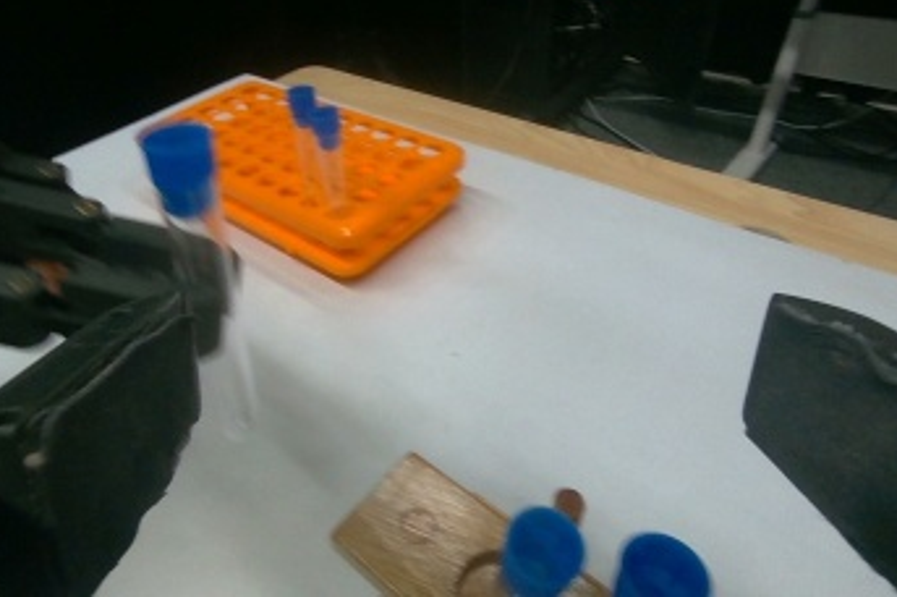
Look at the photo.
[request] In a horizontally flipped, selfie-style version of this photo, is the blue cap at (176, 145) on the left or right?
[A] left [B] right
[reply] B
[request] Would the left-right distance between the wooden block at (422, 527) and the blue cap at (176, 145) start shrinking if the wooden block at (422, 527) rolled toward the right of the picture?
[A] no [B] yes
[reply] A
